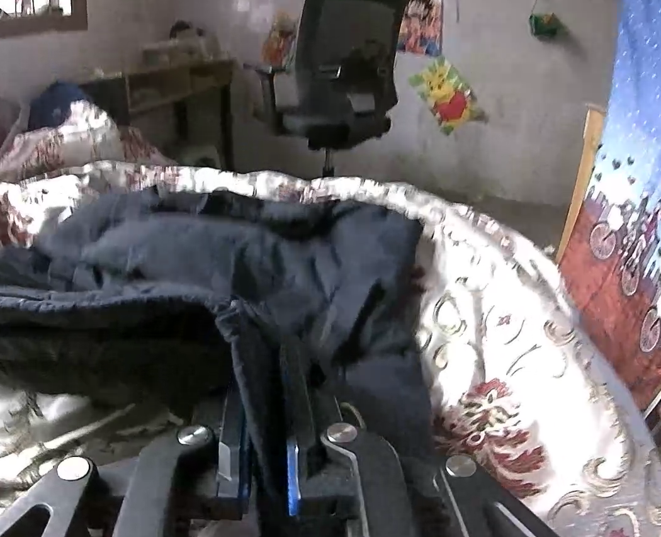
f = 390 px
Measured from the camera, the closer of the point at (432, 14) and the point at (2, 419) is the point at (2, 419).
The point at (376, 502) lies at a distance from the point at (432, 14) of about 217.4cm.
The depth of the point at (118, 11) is 128.2cm.
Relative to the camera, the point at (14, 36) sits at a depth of 77.0cm.
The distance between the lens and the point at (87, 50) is 116.0cm.
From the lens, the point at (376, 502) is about 5.8cm away.
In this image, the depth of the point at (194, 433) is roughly 7.3cm.
